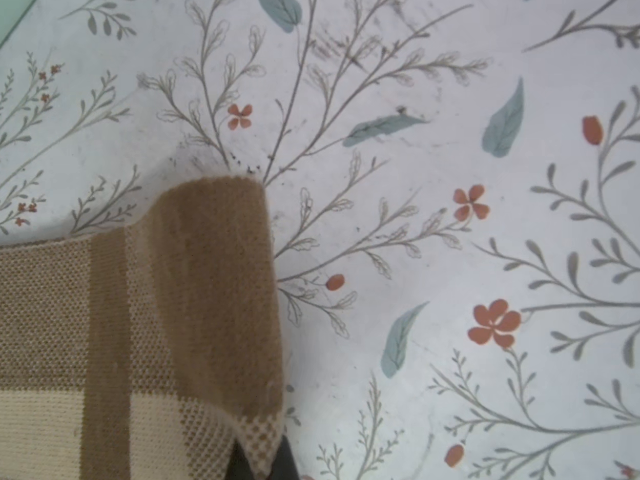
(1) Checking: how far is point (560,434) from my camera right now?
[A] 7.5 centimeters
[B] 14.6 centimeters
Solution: B
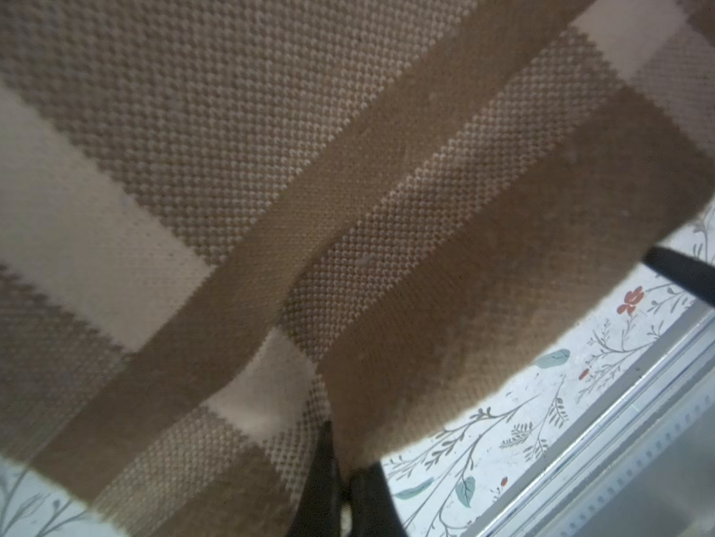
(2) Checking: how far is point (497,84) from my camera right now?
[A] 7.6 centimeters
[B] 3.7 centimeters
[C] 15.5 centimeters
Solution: A
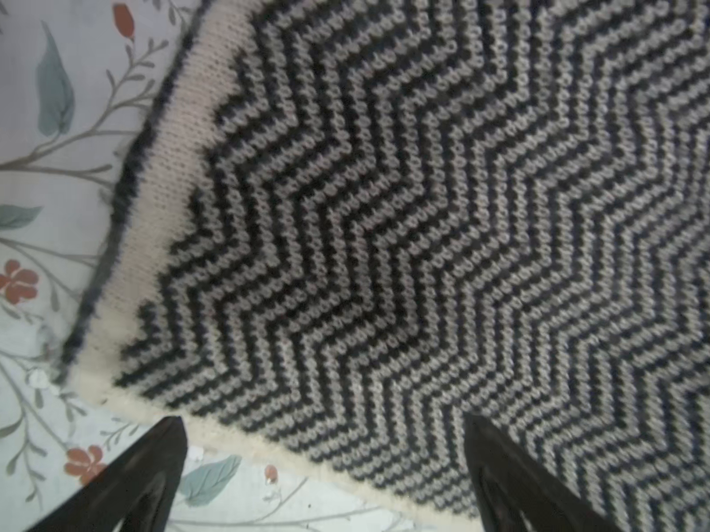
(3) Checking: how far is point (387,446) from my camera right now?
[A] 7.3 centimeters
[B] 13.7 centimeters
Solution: B
